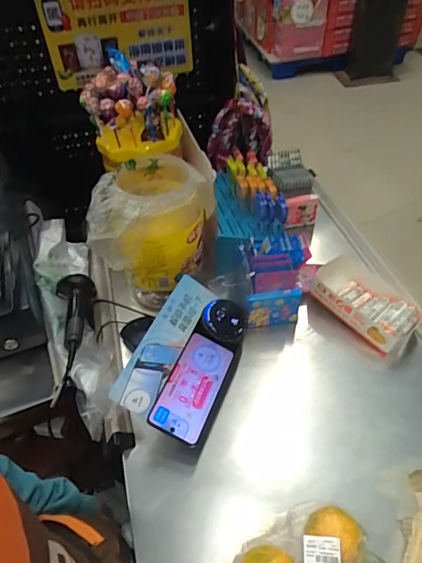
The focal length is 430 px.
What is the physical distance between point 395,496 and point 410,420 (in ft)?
0.364

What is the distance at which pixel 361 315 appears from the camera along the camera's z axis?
701 mm

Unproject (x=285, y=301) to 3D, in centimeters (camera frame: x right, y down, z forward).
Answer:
(12.3, 3.3, 71.1)

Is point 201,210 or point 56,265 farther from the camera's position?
point 56,265

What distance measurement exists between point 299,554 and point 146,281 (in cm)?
45.2

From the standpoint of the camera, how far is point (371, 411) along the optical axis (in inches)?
24.63

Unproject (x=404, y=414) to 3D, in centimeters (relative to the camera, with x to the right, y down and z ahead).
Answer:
(27.7, 19.0, 61.8)

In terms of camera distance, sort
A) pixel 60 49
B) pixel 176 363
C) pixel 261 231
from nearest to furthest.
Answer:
pixel 176 363 < pixel 261 231 < pixel 60 49

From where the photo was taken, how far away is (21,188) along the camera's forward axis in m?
0.901

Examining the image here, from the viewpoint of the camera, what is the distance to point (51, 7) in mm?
922

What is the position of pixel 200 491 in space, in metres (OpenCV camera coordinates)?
(-0.014, 0.274, 0.563)

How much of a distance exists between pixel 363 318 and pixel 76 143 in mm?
804

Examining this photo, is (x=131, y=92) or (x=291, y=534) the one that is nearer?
(x=291, y=534)

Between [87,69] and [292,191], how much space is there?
0.550 m

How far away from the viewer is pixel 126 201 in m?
0.645

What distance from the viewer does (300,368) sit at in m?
0.686

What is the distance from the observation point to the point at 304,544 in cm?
47.4

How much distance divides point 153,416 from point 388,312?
0.408 m

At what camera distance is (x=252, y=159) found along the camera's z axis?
92.5 centimetres

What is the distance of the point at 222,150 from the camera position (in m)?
1.007

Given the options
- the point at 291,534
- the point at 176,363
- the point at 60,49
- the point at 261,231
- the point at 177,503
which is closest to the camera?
the point at 291,534

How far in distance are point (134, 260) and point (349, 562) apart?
0.493m
